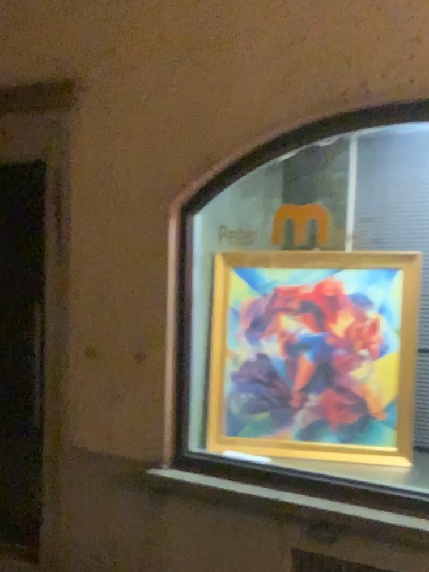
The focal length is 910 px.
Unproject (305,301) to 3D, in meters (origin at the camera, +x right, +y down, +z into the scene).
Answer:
(0.40, 0.07, 4.07)

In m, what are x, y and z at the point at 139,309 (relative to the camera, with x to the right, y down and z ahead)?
(-0.32, 0.10, 3.90)

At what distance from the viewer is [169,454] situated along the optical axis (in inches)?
153

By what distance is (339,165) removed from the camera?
4.22m

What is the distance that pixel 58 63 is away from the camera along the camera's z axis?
13.5ft

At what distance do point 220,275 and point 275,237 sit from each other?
540 millimetres

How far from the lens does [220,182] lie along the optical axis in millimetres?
3721

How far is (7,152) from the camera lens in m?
4.30

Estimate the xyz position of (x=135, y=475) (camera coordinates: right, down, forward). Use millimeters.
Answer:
(-344, 824, 3916)

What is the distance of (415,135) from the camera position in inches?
165

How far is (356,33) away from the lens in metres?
3.36

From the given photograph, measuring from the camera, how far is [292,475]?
367 centimetres

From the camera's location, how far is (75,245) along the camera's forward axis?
4.08m
